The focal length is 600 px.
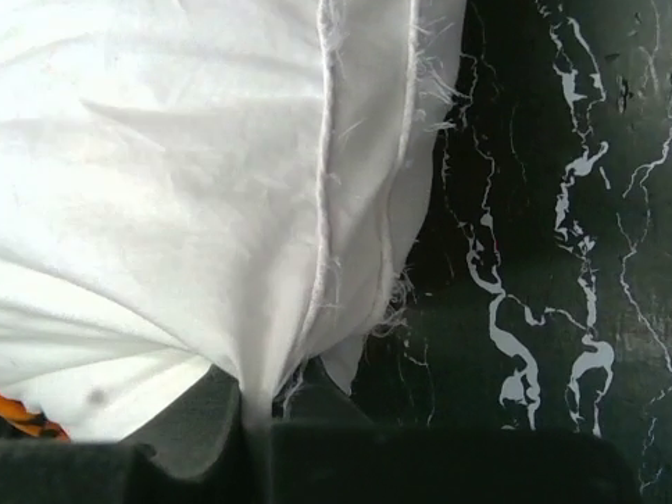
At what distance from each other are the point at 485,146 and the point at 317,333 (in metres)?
0.236

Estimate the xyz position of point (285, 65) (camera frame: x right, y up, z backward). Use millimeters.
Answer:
(-11, 41, -132)

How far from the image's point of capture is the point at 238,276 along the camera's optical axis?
12.5 cm

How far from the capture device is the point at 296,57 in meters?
0.132

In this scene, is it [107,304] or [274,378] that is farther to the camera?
[107,304]

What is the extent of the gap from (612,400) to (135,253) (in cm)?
27.6

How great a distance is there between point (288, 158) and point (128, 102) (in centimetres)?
3.9

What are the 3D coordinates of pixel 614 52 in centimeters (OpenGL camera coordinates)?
(13.2, 9.5, -29.4)

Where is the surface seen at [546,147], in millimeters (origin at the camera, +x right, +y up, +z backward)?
(108, 54, -317)

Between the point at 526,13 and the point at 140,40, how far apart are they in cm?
23.8

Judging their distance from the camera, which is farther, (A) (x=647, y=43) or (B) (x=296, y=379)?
(A) (x=647, y=43)

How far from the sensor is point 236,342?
12.0cm

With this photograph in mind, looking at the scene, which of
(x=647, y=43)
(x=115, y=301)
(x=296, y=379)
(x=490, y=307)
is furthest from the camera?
(x=490, y=307)

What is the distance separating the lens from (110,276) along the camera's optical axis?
0.128 m

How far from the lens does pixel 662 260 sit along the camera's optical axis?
295mm

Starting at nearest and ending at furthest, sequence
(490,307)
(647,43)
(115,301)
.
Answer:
(115,301) → (647,43) → (490,307)

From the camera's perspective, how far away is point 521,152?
32.4 centimetres

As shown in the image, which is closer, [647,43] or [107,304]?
[107,304]

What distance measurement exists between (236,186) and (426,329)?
0.851 ft

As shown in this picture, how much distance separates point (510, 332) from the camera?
34.2 centimetres

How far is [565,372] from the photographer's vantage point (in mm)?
327

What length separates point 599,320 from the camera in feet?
1.033
